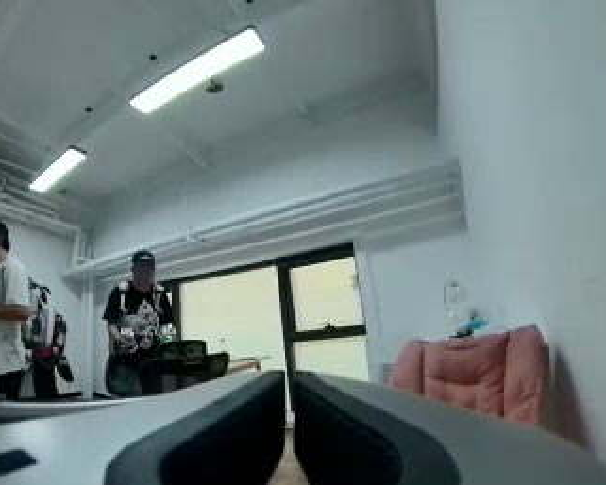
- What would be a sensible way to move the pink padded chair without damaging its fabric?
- Lift it by its frame.
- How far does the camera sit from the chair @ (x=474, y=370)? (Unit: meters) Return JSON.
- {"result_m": 1.00}
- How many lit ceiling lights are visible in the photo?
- Two lights.
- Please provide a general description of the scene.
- The photo shows a white-walled room seen from a low angle, with the dark jaws of a gripper in the foreground above a grey surface. A pink padded chair stands on the right, and a dark-framed window is set in the far wall beneath white pipes. On the left, a person in a black cap and a black printed T-shirt stands near a dark chair, and another person is partly visible at the edge.
